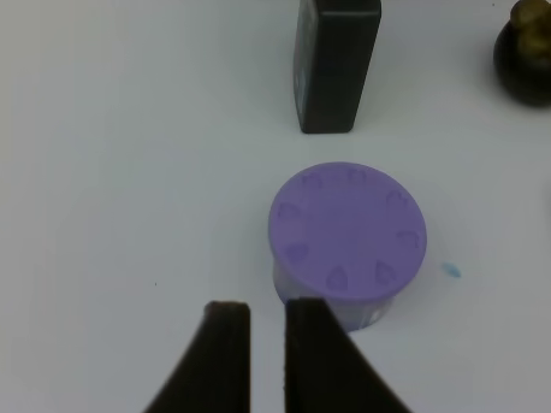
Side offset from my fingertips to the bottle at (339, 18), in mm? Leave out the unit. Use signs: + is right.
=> 44
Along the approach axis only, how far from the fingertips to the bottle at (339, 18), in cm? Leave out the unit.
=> 26.2
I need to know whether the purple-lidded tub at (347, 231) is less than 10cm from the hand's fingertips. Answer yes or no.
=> No
